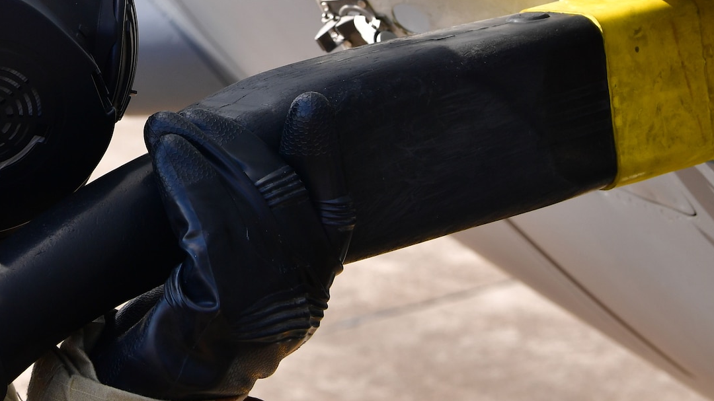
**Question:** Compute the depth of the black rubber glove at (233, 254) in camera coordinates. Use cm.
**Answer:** About 73.2 centimetres

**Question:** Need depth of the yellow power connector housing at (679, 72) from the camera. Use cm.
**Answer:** About 83.0 centimetres

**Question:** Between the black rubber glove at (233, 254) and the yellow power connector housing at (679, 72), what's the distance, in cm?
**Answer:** About 25.4 centimetres

